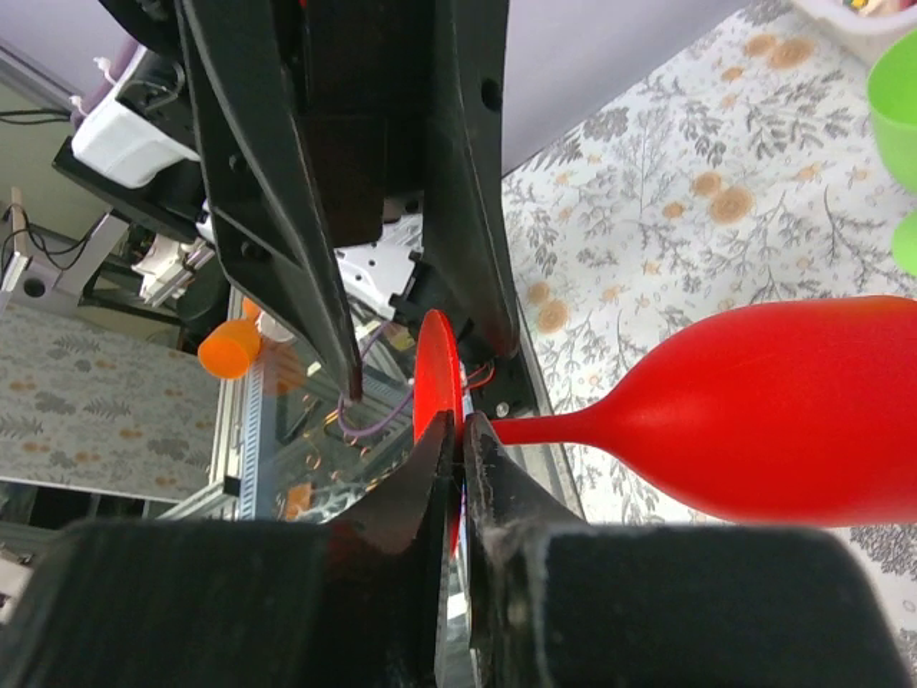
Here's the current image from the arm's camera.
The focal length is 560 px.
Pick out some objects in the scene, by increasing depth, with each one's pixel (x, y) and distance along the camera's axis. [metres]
1. white plastic bowl: [867, 37]; 0.409 m
2. orange plastic cup: [228, 353]; 0.906 m

